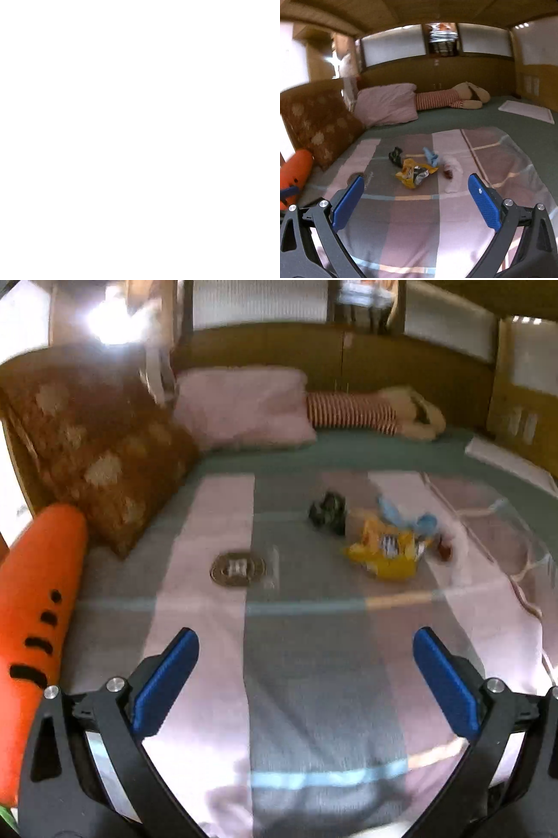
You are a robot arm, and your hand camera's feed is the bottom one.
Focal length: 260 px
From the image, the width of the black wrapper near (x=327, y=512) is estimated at 2.5 inches.
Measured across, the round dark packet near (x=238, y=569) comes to 3.3 inches.
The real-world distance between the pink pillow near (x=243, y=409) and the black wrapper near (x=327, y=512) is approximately 22.2 inches.
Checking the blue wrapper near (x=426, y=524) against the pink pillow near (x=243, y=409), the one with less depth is the blue wrapper.
